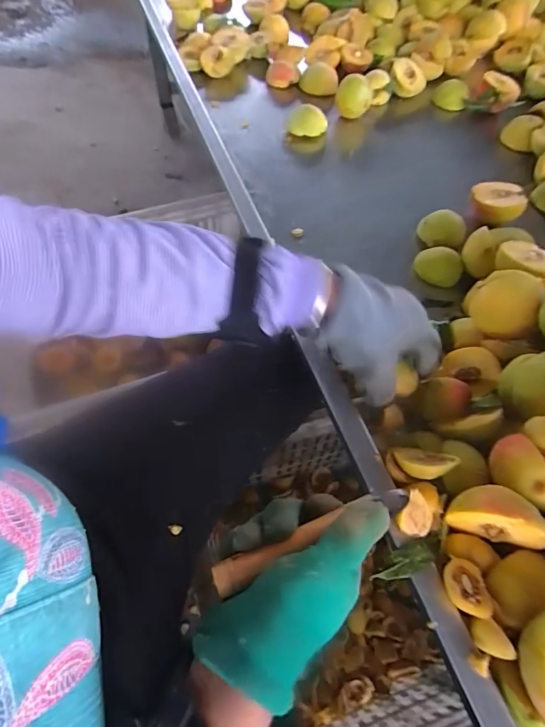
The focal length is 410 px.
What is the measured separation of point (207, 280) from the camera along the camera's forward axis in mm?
287

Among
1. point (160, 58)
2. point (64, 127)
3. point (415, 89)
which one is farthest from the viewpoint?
point (64, 127)

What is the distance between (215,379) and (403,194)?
14.90 inches

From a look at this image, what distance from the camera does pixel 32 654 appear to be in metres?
0.190

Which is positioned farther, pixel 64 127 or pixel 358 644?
pixel 64 127

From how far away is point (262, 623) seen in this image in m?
0.210

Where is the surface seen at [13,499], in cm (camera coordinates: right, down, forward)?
(-13.2, 6.9, 21.1)

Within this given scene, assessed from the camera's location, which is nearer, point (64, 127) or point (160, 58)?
point (160, 58)

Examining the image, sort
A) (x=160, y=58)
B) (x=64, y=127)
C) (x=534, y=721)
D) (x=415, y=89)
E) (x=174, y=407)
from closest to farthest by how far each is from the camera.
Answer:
(x=534, y=721) → (x=174, y=407) → (x=415, y=89) → (x=160, y=58) → (x=64, y=127)

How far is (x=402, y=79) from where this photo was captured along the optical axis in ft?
2.377

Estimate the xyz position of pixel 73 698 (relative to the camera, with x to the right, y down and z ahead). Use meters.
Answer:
(-0.097, 0.163, 0.201)

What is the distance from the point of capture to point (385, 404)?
1.215 ft

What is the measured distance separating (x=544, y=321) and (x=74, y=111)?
162.9 cm

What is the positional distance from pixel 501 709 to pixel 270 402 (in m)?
0.289

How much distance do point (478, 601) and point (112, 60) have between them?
1.982m

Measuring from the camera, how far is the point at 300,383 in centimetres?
43.6

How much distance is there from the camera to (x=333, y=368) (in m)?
0.391

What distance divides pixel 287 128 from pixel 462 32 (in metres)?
0.475

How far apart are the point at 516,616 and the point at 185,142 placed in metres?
1.502

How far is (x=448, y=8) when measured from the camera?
2.692 feet

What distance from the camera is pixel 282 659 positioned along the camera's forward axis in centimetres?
20.2

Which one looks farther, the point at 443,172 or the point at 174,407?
the point at 443,172

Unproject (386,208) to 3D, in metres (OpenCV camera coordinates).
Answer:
(0.156, -0.212, 0.566)
